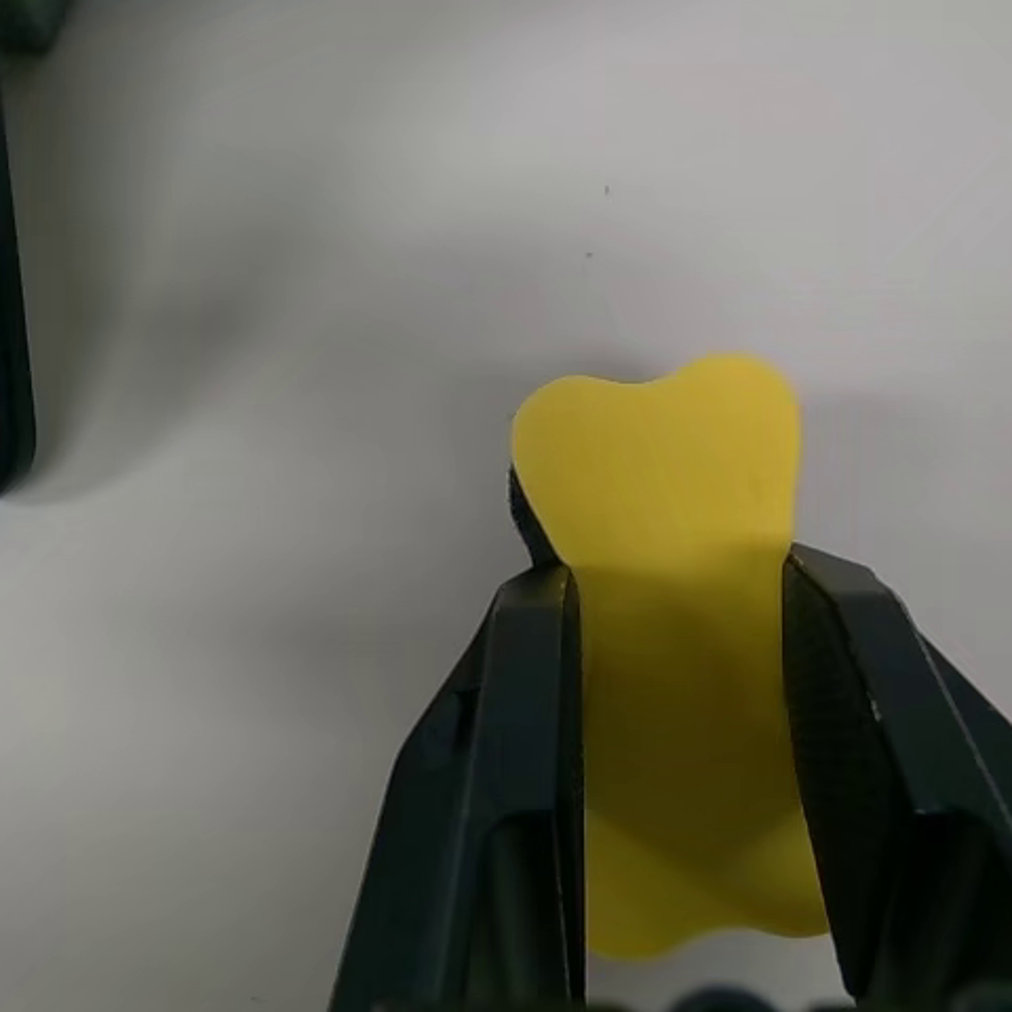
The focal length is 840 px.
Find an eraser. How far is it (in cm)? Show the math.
Location: (665, 507)
Edges: (650, 382), (693, 937)
Apparent size = √((693 - 650)² + (937 - 382)²) = 557 px
True size ≈ 6.1 cm
Depth = focal length · true size / apparent size = 840 · 6.1 / 557 = 9.2 cm
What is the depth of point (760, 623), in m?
0.093
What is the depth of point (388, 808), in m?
0.063
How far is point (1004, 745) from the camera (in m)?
0.065
